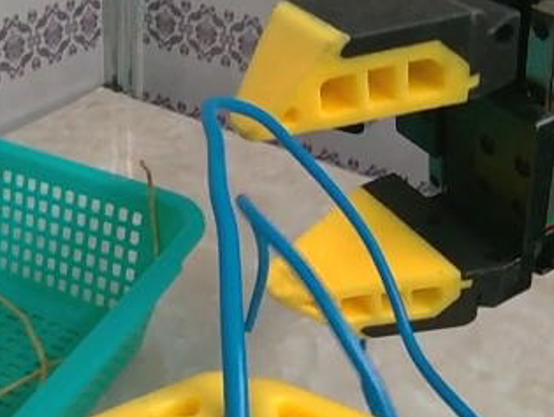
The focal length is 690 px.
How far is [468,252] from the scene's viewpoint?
232 mm

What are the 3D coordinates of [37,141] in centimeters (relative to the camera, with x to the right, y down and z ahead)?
(-24.8, -6.9, 70.1)

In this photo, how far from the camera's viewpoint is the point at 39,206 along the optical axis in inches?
18.72

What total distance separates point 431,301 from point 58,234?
1.041 feet

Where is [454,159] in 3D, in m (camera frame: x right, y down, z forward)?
(0.061, -0.017, 0.244)

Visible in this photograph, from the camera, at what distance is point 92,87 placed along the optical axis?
865 mm

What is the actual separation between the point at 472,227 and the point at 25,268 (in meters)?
0.358

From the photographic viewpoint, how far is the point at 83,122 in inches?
29.37

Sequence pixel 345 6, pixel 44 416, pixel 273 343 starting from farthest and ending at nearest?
pixel 273 343, pixel 44 416, pixel 345 6

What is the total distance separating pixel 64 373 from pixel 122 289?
0.523 feet

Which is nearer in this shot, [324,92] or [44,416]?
[324,92]

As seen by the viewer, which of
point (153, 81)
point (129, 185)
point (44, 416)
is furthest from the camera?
point (153, 81)

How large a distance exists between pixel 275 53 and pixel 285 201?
46.6 cm

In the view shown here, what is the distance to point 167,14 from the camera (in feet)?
2.720

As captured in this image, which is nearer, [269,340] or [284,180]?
[269,340]

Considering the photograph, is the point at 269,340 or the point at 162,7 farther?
the point at 162,7

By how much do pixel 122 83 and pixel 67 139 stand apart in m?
0.197

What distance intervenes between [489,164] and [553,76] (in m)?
0.037

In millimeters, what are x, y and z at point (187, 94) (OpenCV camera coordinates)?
(-114, -145, 867)

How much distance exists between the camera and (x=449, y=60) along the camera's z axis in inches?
7.05

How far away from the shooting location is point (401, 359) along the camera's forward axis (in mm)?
493

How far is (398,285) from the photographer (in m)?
0.225

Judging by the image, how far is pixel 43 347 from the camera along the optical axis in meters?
0.459
